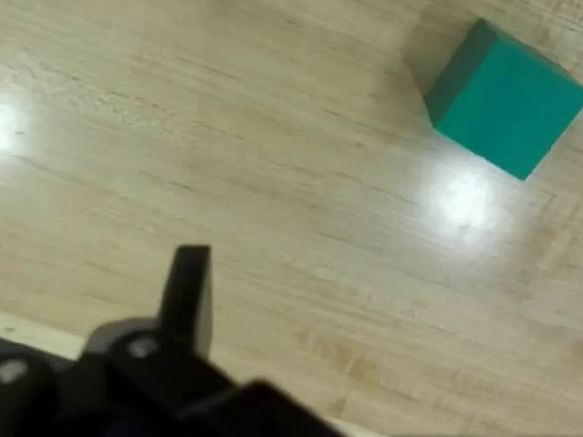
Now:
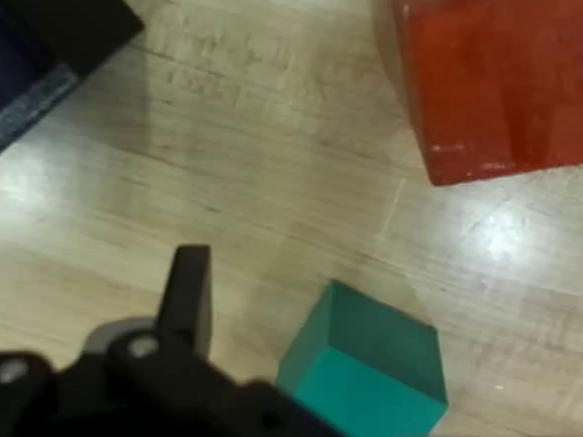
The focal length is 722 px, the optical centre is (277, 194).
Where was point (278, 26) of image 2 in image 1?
out of view
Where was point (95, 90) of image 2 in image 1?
out of view
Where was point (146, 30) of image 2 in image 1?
out of view
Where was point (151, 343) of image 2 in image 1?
on the gripper
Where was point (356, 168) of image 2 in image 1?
out of view
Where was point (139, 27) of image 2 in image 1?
out of view
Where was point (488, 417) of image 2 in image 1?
out of view
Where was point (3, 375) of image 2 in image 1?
on the gripper
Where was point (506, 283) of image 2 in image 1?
out of view
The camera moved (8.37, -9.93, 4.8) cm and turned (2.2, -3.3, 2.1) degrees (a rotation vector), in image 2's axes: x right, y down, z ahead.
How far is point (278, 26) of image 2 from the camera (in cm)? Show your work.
Match in image 1: out of view, so can't triangulate
Depth by eye ≈ 22.9 cm
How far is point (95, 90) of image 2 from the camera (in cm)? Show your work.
Match in image 1: out of view, so can't triangulate
Depth by eye ≈ 24.2 cm
